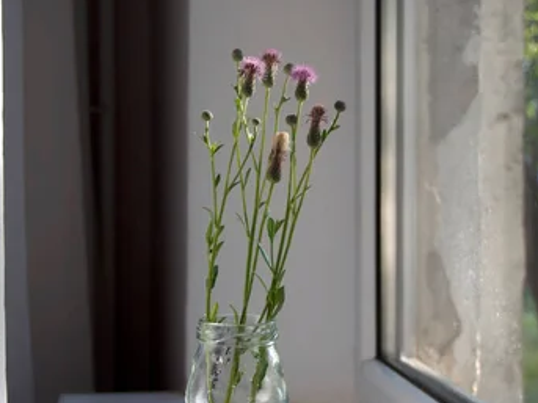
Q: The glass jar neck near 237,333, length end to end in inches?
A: 1.9 inches
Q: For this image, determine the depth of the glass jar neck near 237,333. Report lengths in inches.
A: 37.3 inches
